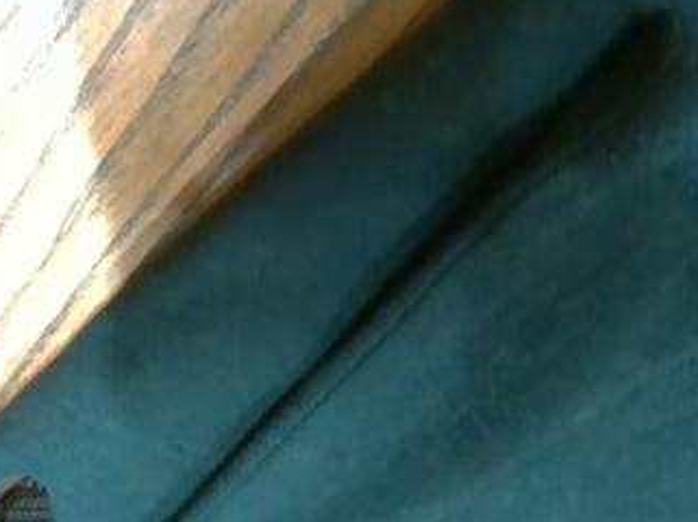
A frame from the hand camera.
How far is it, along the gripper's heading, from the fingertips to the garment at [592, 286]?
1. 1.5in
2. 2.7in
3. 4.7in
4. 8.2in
2
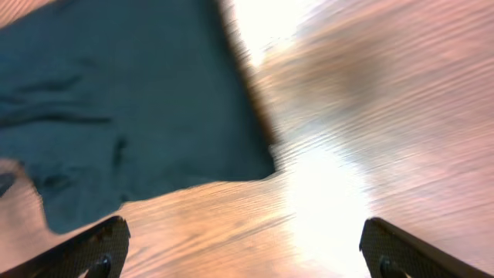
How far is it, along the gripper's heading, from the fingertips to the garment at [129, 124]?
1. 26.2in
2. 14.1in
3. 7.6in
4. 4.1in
3
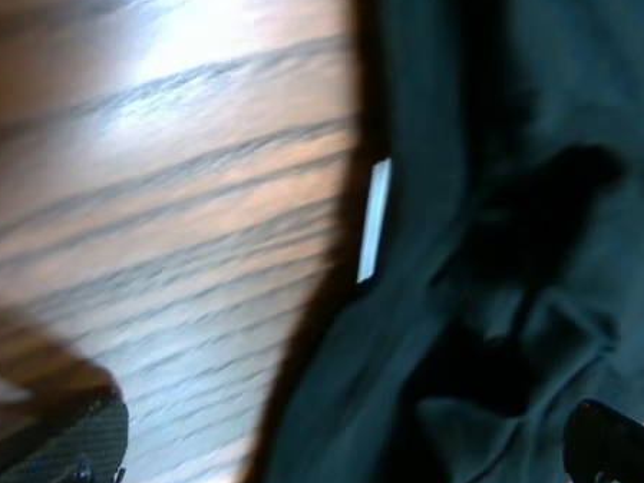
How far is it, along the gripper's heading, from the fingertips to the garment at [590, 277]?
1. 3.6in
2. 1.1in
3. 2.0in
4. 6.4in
3
